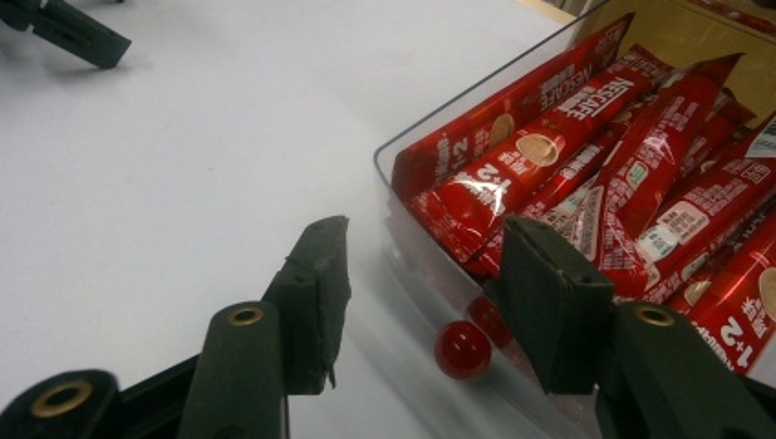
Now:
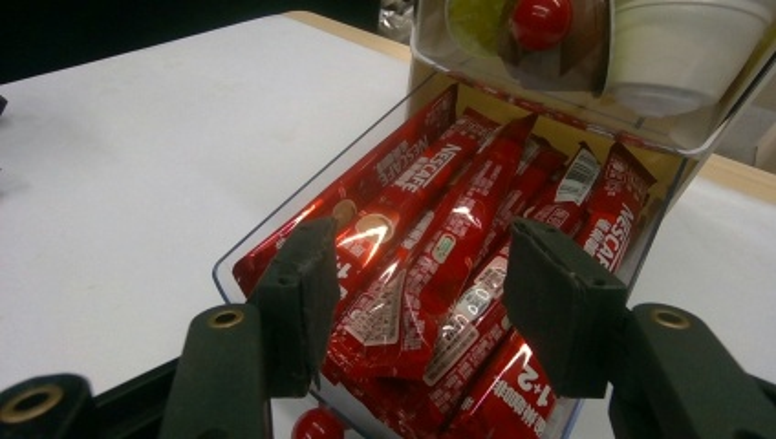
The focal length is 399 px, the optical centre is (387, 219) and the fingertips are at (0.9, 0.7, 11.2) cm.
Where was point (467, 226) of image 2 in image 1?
[659, 159]
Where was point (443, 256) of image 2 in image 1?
[636, 184]
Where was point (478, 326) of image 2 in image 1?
[660, 269]
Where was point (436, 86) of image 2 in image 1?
[613, 12]
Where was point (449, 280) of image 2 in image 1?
[638, 211]
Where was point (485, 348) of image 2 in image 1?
[663, 295]
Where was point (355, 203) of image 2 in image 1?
[514, 121]
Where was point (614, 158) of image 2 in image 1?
out of view
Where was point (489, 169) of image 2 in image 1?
[682, 105]
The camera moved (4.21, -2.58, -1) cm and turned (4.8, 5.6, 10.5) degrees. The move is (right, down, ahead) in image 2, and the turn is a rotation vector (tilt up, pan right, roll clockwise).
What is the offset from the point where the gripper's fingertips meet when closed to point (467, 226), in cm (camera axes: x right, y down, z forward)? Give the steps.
Same point in image 1: (659, 159)
Lens distortion: small
Without the rotation = (659, 159) rotated by (-4.8, -5.6, -10.5) degrees = (591, 153)
Parallax in x = 591 - 467 = 124 px
Pixels from centre = 591 - 387 = 204 px
Depth = (focal length × move right - pixels from centre × move ahead) / parallax = (399 × 4.21 - 204 × (-1)) / 124 = (1679.79 - (-204)) / 124 = 1883.79 / 124 = 15.2 cm
Right of the camera = (x - centre x) × depth / focal length = (467 - 387) × 15.2 / 399 = 3.0 cm
Down from the camera = (y - centre y) × depth / focal length = (226 - 219) × 15.2 / 399 = 0.3 cm
From the fingertips = (right, down, depth) - fingertips = (3.0, 0.3, 15.2) - (0.9, 0.7, 11.2) = (2.1, -0.4, 4.0) cm
Is that point where the fingertips would close? no
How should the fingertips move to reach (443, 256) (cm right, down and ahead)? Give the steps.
Same point in image 1: (636, 184)
Lens distortion: small
Without the rotation = (636, 184) rotated by (-4.8, -5.6, -10.5) degrees = (576, 180)
Parallax in x = 576 - 443 = 133 px
Pixels from centre = 576 - 387 = 189 px
Depth = (focal length × move right - pixels from centre × move ahead) / parallax = (399 × 4.21 - 189 × (-1)) / 133 = (1679.79 - (-189)) / 133 = 1868.79 / 133 = 14.1 cm
Right of the camera = (x - centre x) × depth / focal length = (443 - 387) × 14.1 / 399 = 2.0 cm
Down from the camera = (y - centre y) × depth / focal length = (256 - 219) × 14.1 / 399 = 1.3 cm
From the fingertips = (right, down, depth) - fingertips = (2.0, 1.3, 14.1) - (0.9, 0.7, 11.2) = (1.1, 0.6, 2.9) cm
Is that point where the fingertips would close? no
